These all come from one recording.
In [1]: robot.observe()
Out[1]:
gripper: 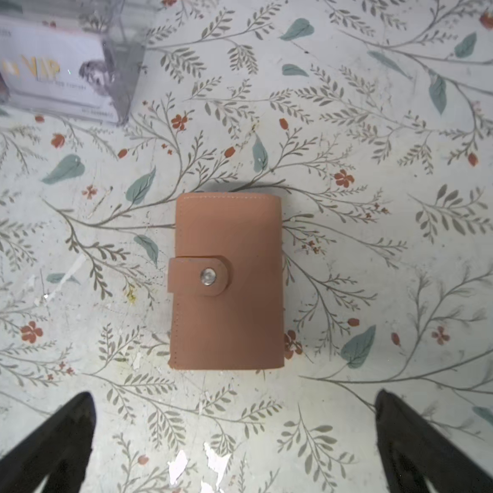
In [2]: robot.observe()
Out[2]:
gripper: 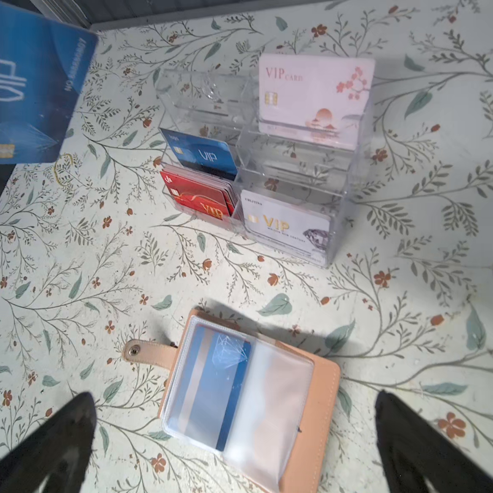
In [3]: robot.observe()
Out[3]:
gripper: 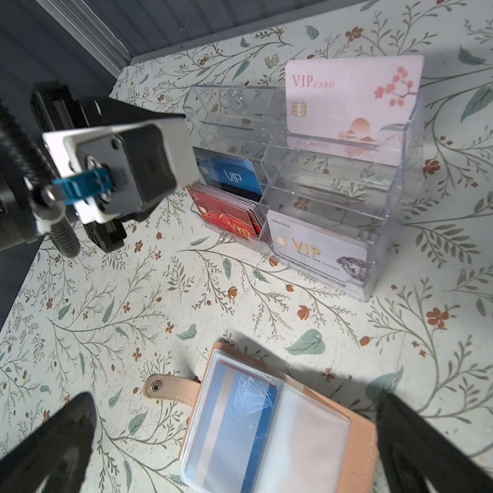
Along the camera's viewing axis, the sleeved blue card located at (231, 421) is twenty-three centimetres out.
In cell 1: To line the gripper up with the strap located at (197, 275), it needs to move two centimetres left.
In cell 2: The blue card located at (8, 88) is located fifteen centimetres from the end effector's fingertips.
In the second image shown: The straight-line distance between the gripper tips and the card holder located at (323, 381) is fifteen centimetres.
